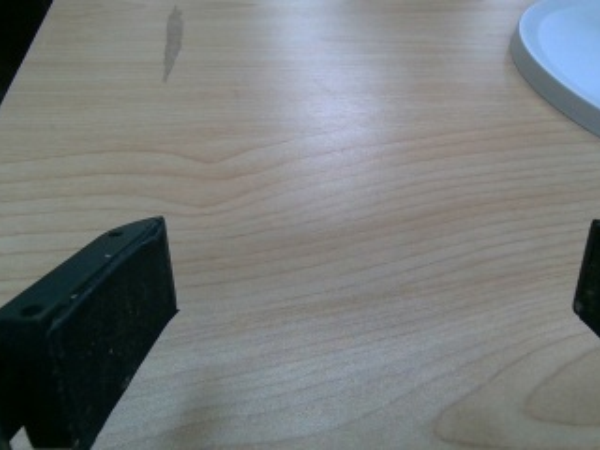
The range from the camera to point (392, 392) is 11.3 cm.
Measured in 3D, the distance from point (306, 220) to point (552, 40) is 20.9 cm.
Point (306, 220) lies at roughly 15.4 cm from the camera.
